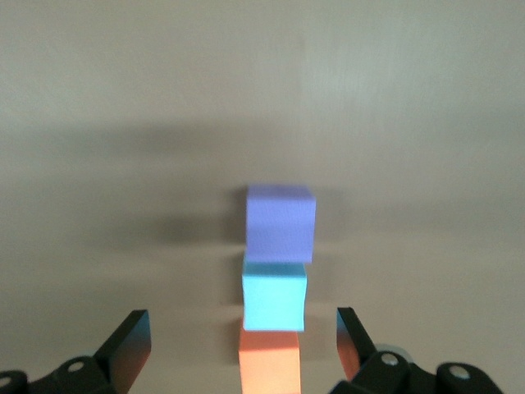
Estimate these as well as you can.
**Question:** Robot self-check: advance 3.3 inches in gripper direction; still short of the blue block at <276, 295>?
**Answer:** yes

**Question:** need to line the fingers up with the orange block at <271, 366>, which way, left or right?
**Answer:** right

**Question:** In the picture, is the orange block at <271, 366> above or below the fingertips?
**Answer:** below

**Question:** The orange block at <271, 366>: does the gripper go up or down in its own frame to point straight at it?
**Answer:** down

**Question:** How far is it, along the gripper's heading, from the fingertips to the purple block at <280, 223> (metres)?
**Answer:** 0.121 metres

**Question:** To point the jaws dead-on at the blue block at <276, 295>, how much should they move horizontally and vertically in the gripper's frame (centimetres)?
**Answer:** 2.3 centimetres right; 5.1 centimetres down

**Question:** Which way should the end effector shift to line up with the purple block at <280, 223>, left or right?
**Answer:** right

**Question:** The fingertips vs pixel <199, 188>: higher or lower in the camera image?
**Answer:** lower

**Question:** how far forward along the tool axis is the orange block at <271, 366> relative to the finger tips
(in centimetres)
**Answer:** 15.1 centimetres

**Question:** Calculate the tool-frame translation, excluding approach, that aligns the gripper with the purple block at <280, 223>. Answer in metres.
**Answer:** 0.026 metres right; 0.024 metres up

